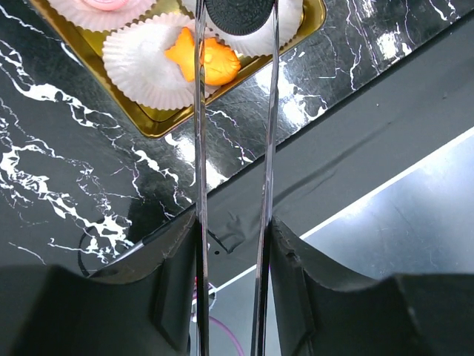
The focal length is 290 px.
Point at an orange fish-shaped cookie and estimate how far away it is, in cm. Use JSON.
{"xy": [221, 64], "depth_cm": 23.1}
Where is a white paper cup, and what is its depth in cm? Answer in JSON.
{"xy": [290, 26], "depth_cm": 24.3}
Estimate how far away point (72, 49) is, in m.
0.199
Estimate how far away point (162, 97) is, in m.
0.253
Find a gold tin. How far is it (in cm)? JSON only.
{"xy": [170, 124], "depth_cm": 24.8}
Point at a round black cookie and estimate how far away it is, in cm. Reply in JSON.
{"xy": [238, 13], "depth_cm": 14.4}
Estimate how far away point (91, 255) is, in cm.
34.4
